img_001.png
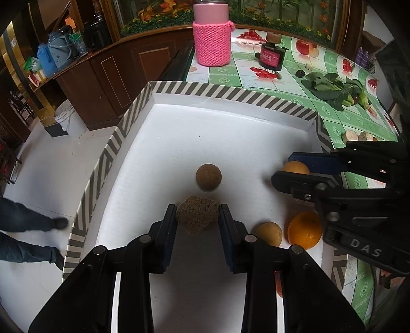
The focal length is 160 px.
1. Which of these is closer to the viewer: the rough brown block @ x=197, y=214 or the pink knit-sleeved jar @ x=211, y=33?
rough brown block
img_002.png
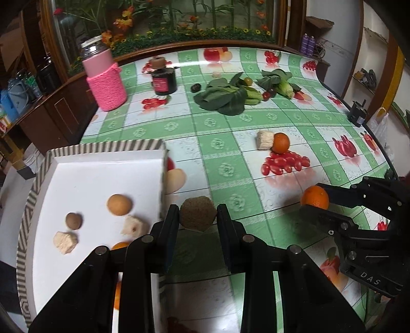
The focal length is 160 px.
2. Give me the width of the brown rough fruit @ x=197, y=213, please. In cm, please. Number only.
2.7
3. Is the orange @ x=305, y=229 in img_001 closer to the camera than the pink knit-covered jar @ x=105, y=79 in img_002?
yes
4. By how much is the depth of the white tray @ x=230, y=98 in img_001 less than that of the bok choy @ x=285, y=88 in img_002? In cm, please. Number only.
13.7
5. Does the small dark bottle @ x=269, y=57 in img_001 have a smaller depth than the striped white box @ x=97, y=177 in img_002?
no
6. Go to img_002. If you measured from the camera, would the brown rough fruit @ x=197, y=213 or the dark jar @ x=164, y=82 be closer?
brown rough fruit
